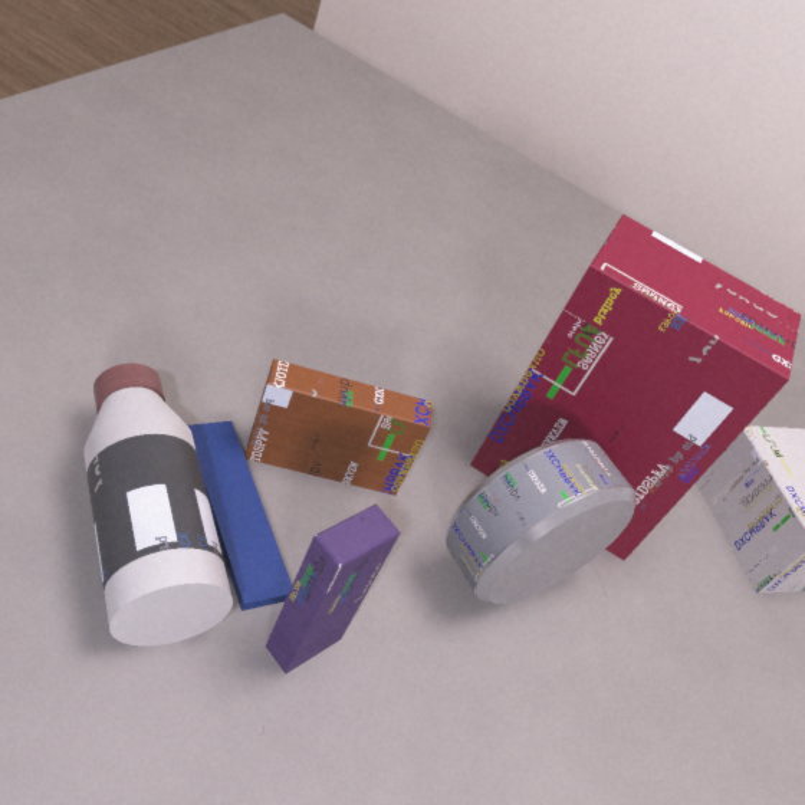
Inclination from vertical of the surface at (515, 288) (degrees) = 90 degrees
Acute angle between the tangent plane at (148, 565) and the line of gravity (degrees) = 65 degrees
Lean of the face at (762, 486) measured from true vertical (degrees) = 0 degrees
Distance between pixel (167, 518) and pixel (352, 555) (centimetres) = 8 centimetres
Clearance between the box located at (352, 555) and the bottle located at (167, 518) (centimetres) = 2 centimetres
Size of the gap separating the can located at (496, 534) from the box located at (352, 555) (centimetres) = 5 centimetres
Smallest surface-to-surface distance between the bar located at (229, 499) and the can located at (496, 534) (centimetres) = 7 centimetres
